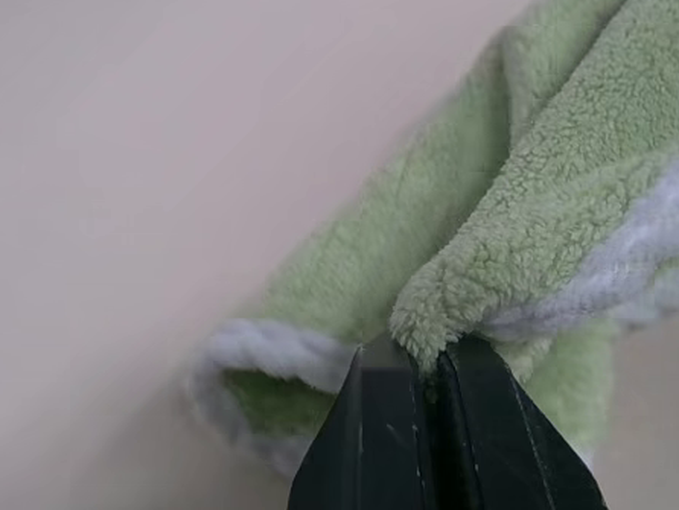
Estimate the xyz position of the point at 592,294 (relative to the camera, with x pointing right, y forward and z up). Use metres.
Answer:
(0.040, 0.093, -0.006)

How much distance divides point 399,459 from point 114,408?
11.4 centimetres

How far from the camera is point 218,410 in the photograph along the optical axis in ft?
0.443

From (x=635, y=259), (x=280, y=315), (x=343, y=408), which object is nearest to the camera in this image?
(x=343, y=408)

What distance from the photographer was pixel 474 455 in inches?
2.50

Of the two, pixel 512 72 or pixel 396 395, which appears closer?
pixel 396 395

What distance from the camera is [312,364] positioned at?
11.4 centimetres

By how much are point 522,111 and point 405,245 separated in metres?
0.040

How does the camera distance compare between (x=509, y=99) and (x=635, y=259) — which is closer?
(x=635, y=259)

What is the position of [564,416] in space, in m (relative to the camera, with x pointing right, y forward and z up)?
(0.042, 0.107, -0.030)

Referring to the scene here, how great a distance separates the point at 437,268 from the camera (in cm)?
8.8

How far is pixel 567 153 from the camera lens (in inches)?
4.29

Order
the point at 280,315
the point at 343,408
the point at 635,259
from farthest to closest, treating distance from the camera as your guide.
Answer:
the point at 280,315, the point at 635,259, the point at 343,408

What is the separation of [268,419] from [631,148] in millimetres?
89

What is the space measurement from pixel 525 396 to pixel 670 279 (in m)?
0.063

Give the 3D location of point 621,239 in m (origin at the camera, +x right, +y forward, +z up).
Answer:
(0.045, 0.094, 0.002)

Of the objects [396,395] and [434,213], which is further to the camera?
[434,213]

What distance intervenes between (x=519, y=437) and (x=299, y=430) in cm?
6.4

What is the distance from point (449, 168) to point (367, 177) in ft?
0.086

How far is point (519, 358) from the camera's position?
95 millimetres

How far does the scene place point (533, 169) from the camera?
0.355ft

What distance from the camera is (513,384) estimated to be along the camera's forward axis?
0.239 ft

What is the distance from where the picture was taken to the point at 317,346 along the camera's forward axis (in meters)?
0.117
